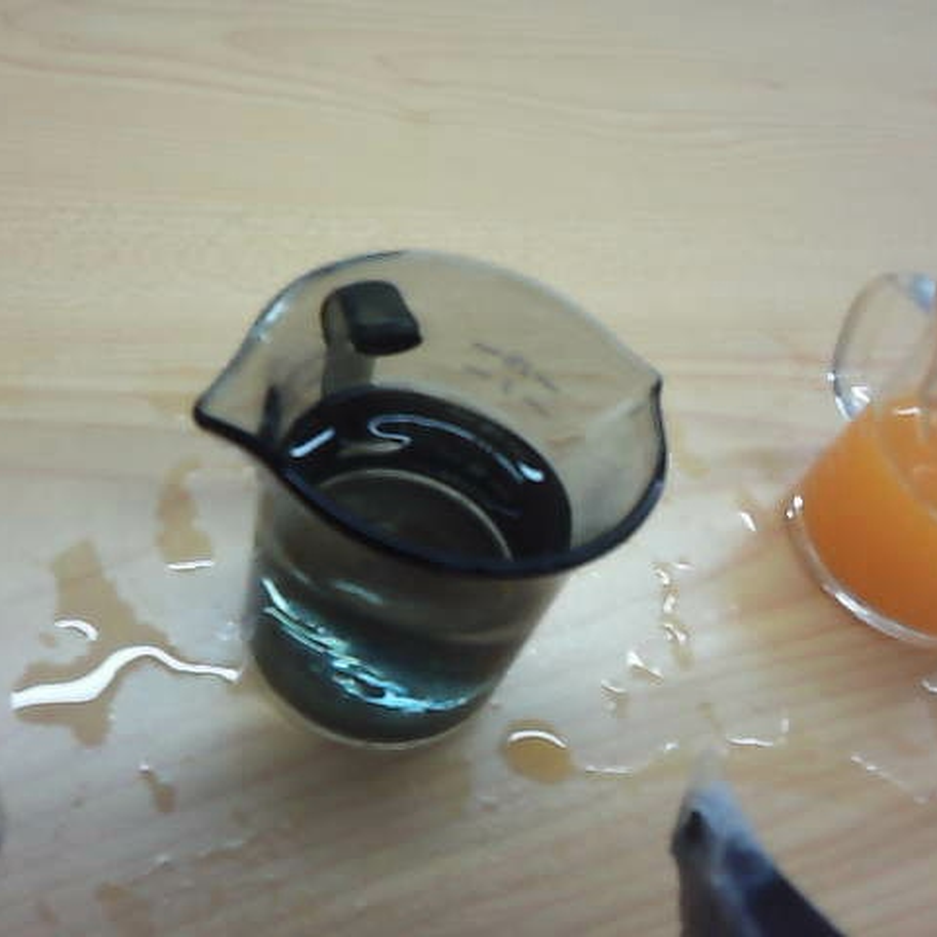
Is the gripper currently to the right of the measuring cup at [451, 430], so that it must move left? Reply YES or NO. NO
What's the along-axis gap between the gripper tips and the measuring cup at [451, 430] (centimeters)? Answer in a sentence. Looking down the gripper's axis, the fingertips are behind the measuring cup at [451, 430] by 7.3 cm.
